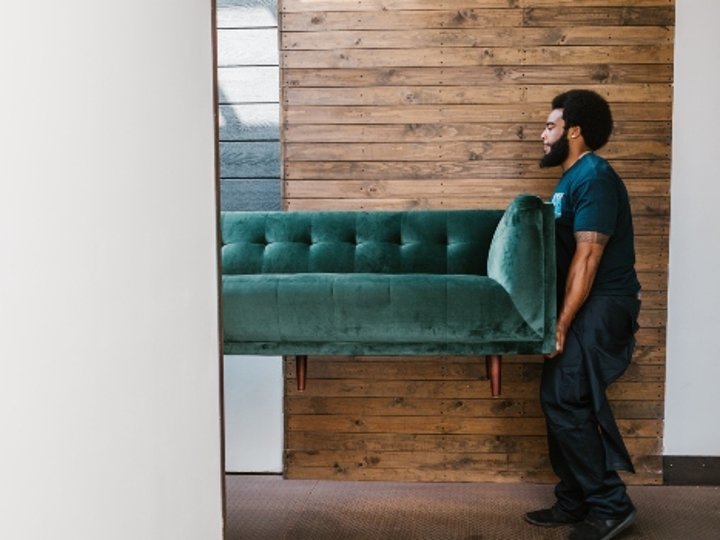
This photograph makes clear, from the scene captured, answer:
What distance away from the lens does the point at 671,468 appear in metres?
3.55

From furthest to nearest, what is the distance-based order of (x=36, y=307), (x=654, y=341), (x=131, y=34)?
(x=654, y=341)
(x=131, y=34)
(x=36, y=307)

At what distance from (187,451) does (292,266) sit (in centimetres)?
173

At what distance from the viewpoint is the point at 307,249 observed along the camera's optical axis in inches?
133

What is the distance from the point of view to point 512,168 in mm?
3531

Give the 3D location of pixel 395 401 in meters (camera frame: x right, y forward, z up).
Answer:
(0.15, 3.65, -0.56)

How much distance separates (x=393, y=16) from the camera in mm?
3556

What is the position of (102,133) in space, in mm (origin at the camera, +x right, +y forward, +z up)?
(-376, 1288, 200)

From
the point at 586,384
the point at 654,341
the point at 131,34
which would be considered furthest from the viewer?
the point at 654,341

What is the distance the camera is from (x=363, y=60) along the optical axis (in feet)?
11.8

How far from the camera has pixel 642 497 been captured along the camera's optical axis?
11.1ft

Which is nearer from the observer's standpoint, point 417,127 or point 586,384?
point 586,384

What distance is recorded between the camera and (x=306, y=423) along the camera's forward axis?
3.70 meters

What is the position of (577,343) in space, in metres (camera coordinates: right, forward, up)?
(0.76, 2.93, -0.25)

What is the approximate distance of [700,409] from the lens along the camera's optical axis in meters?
3.52

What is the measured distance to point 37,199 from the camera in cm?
112

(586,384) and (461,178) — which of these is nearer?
(586,384)

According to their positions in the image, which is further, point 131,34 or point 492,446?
point 492,446

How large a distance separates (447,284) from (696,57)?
1611 mm

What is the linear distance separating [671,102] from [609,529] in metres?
1.73

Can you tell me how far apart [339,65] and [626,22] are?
1.20 m

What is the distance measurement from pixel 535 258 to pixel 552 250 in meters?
0.07

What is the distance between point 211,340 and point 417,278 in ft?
3.43
